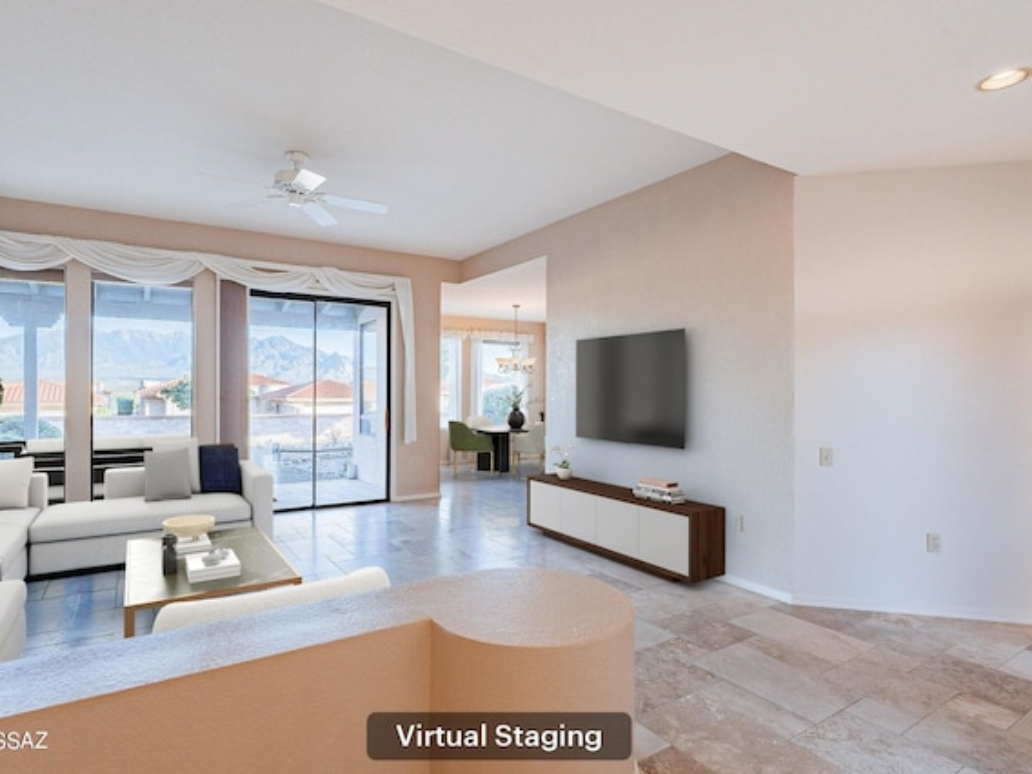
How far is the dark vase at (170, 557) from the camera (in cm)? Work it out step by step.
Opposite edges: (169, 533), (170, 576)
Physical size ≈ 23.3 cm
Apparent size = sqrt((170 - 169)^2 + (576 - 533)^2) = 43 px
Focal length ≈ 540 px
Depth = focal length * physical size / apparent size = 540 * 23.3 / 43 = 292.6 cm
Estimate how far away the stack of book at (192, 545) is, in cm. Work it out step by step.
Opposite edges: (176, 547), (211, 541)
Physical size ≈ 21.4 cm
Apparent size = sqrt((211 - 176)^2 + (547 - 541)^2) = 36 px
Depth = focal length * physical size / apparent size = 540 * 21.4 / 36 = 321.0 cm
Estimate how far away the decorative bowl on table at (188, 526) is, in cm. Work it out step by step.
Opposite edges: (162, 525), (215, 525)
Physical size ≈ 31.1 cm
Apparent size = 215 - 162 = 53 px
Depth = focal length * physical size / apparent size = 540 * 31.1 / 53 = 316.9 cm
